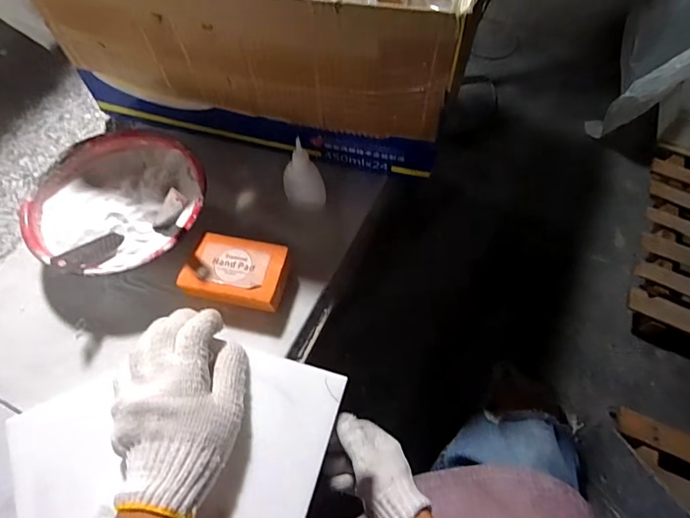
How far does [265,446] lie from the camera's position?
1.198 feet

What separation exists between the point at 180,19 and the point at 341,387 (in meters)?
0.340

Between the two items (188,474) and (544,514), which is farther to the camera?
(544,514)

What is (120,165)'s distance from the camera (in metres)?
0.485

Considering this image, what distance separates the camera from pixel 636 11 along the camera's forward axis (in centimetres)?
137.5

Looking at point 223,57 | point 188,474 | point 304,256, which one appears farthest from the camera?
point 304,256

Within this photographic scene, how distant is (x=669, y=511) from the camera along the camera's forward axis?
483 millimetres

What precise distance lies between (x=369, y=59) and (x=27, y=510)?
17.75 inches

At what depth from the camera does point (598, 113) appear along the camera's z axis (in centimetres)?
146.9

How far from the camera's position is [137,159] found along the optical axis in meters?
0.488

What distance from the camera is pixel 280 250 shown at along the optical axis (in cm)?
42.9

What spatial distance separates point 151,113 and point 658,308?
1.244m

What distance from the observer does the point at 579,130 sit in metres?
1.521

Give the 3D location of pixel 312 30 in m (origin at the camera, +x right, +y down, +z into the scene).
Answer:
(-0.026, -0.183, 0.356)

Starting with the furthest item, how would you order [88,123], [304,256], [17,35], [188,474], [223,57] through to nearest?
[17,35] → [88,123] → [304,256] → [223,57] → [188,474]

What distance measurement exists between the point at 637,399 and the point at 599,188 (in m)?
0.684

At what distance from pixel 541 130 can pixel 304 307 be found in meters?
1.472

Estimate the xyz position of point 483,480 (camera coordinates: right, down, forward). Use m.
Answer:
(0.141, 0.225, 0.442)

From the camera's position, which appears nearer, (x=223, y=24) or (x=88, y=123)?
(x=223, y=24)

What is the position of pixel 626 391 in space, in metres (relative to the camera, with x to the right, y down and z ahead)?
(0.741, 0.349, 1.127)

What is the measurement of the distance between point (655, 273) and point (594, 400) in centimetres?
38.8

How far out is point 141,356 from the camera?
1.187ft

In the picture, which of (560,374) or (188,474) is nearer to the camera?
(188,474)
